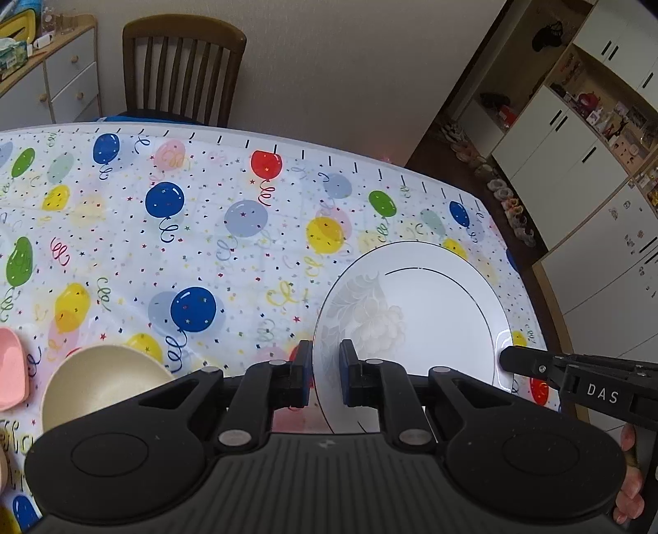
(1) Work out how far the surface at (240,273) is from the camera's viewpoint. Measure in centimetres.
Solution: approx. 27.2 centimetres
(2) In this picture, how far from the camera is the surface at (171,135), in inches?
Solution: approx. 13.1 inches
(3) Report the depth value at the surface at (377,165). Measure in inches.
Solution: approx. 16.8 inches
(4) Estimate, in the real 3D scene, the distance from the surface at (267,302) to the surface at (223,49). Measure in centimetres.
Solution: approx. 79.4 centimetres
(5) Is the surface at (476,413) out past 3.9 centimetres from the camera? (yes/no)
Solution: yes
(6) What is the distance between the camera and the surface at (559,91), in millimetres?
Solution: approx. 1430 millimetres
